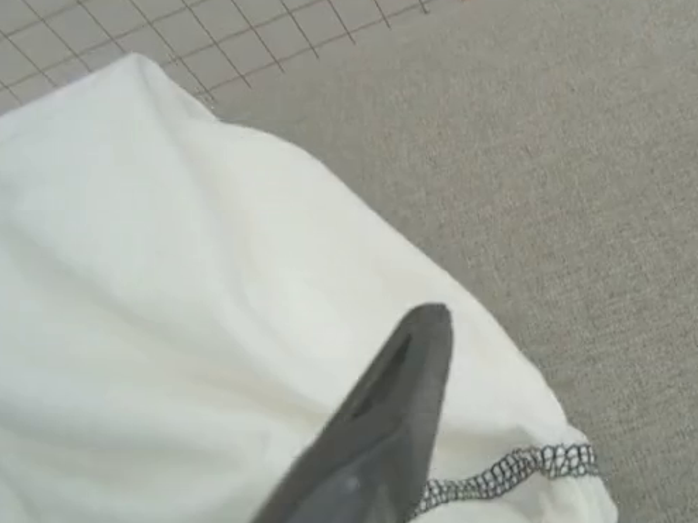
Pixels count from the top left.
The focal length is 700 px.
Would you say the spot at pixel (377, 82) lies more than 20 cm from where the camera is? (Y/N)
Y
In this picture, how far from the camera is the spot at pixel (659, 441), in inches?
7.2 in
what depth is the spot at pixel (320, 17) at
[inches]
35.1 in
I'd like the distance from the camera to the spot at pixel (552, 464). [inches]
6.2 in
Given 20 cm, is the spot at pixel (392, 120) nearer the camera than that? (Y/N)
N
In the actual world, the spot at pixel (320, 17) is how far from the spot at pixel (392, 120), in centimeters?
60.4 cm
